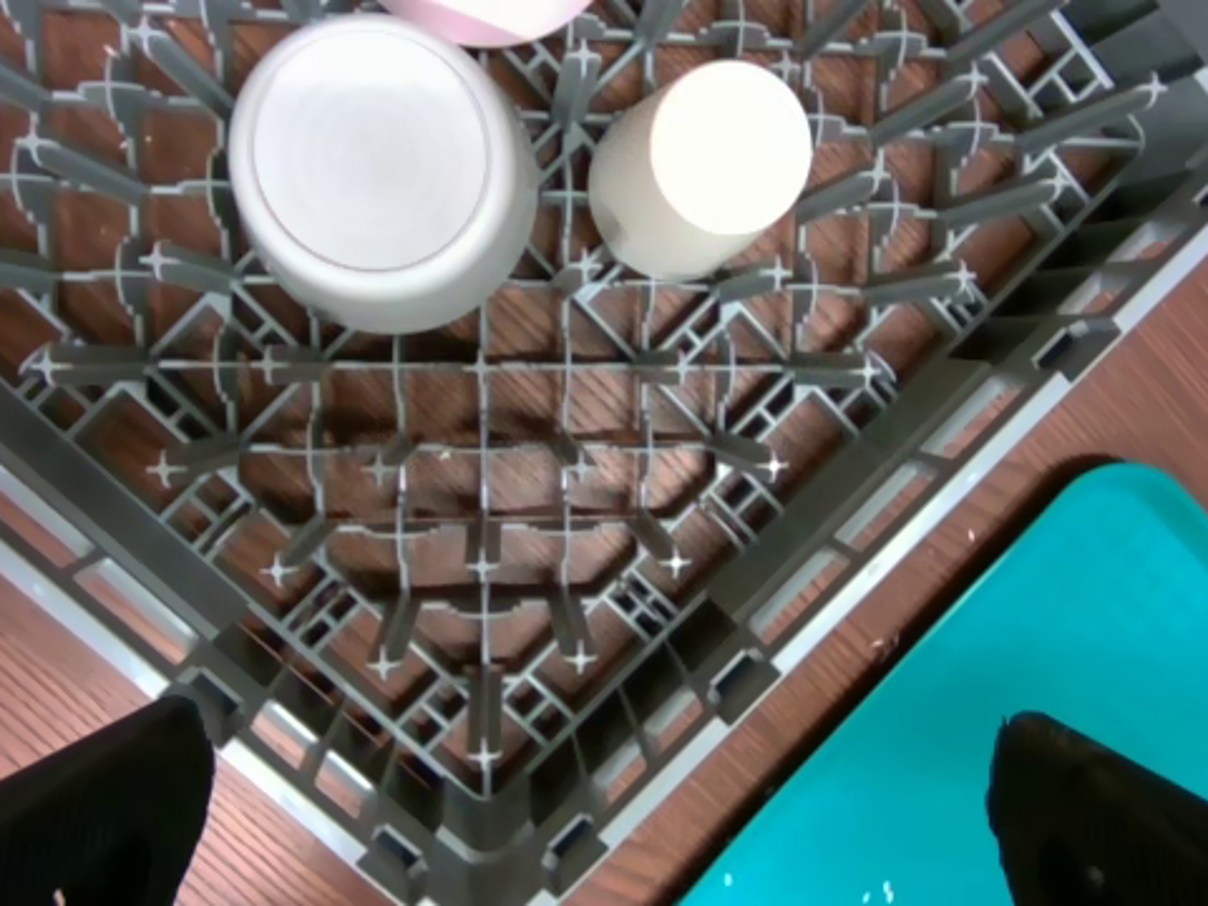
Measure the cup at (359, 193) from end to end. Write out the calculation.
True size: about 10.1 cm
Edge pixels: (277, 276), (482, 71)
Size in pixels = sqrt((482 - 277)^2 + (276 - 71)^2) = 290 px
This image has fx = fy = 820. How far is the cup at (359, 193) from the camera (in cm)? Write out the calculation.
Distance from the camera = focal length * true size / size in pixels = 820 * 10.1 / 290 = 28.6 cm
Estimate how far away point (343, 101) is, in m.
0.276
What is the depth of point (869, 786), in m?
0.440
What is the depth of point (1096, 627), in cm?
44.5
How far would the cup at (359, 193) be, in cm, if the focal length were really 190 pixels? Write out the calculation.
Distance from the camera = focal length * true size / size in pixels = 190 * 10.1 / 290 = 6.6 cm
